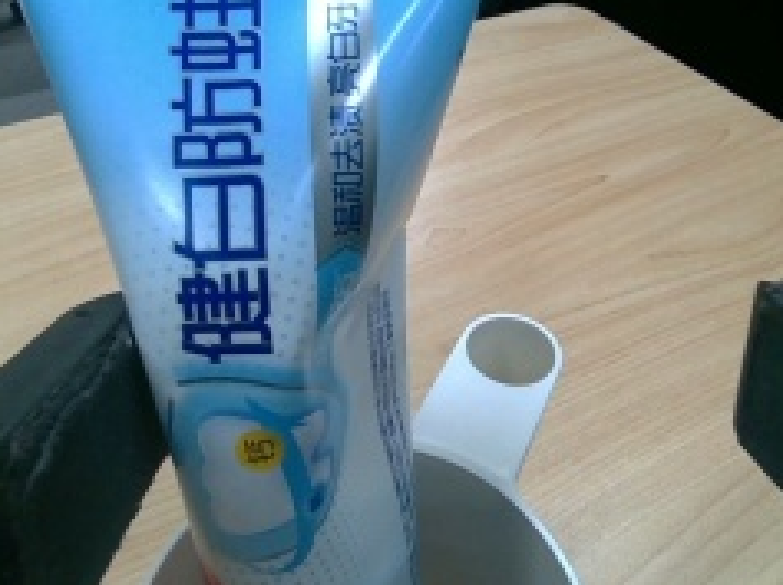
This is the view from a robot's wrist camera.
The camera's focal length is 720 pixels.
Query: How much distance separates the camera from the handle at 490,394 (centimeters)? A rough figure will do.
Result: approximately 14 centimetres
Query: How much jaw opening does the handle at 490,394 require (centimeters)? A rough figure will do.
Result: approximately 2 centimetres
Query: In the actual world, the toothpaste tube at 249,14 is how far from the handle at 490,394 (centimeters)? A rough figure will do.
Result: approximately 10 centimetres
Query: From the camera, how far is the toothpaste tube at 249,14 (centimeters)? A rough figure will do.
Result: approximately 6 centimetres
